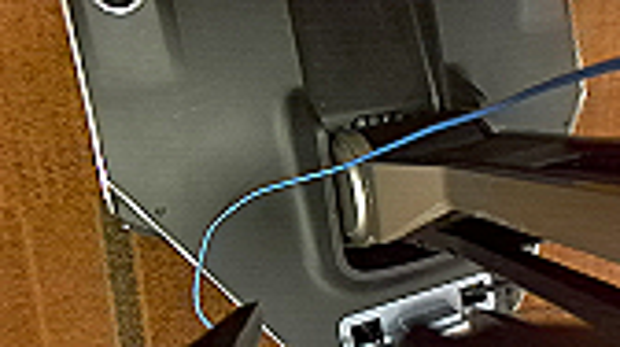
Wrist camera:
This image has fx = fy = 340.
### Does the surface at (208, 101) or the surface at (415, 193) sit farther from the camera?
The surface at (208, 101).

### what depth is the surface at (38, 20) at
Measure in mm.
548 mm.

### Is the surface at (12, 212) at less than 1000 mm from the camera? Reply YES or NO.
YES.

